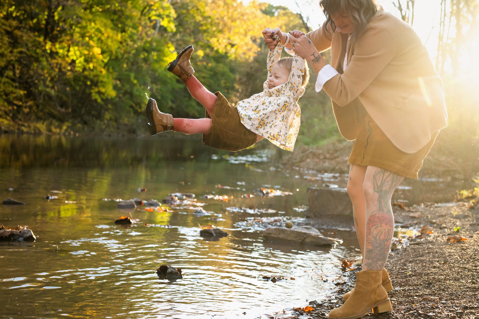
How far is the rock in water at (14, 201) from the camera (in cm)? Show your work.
Opposite edges: (2, 202), (25, 203)
Real span ≈ 35.0 cm
Apparent span = √((25 − 2)² + (203 − 202)²) = 23 px
Focal length ≈ 450 px
Distance from the camera = focal length × real span ÷ apparent span = 450 × 35.0 ÷ 23 = 684.8 cm
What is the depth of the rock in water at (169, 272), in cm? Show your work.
Opposite edges: (156, 271), (182, 276)
Real span ≈ 23.5 cm
Apparent span = √((182 − 156)² + (276 − 271)²) = 26 px
Distance from the camera = focal length × real span ÷ apparent span = 450 × 23.5 ÷ 26 = 406.7 cm
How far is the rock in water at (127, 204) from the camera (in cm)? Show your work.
Opposite edges: (116, 205), (136, 204)
Real span ≈ 32.1 cm
Apparent span = √((136 − 116)² + (205 − 204)²) = 20 px
Distance from the camera = focal length × real span ÷ apparent span = 450 × 32.1 ÷ 20 = 722.2 cm
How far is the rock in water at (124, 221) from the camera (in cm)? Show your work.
Opposite edges: (114, 221), (133, 221)
Real span ≈ 25.9 cm
Apparent span = 133 − 114 = 19 px
Distance from the camera = focal length × real span ÷ apparent span = 450 × 25.9 ÷ 19 = 613.4 cm
